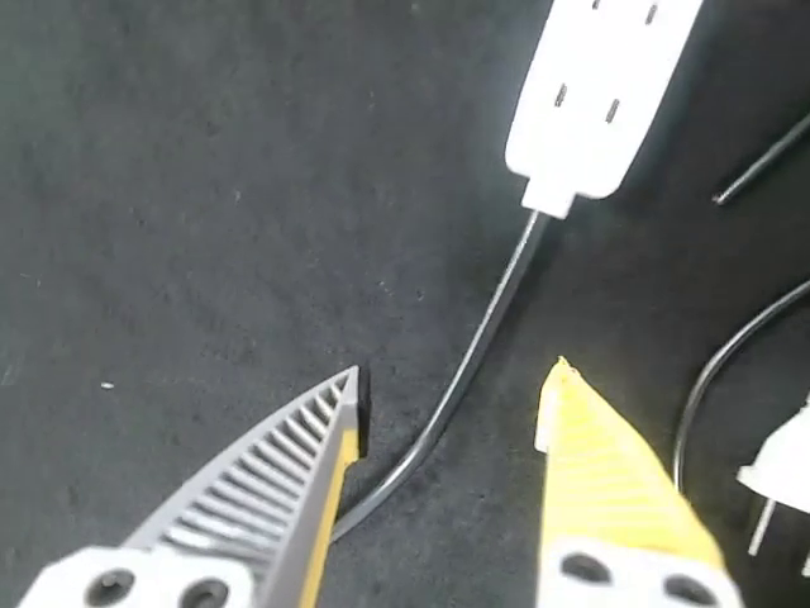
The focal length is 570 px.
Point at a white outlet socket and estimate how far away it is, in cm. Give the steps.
Position in the image: (603, 95)
Edges: (528, 72), (653, 118)
Apparent size = √((653 − 528)² + (118 − 72)²) = 133 px
Actual size ≈ 2.9 cm
Distance from the camera = focal length × actual size / apparent size = 570 × 2.9 / 133 = 12.4 cm
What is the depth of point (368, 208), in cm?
16.5
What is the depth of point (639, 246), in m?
0.150
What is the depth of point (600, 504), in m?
0.090
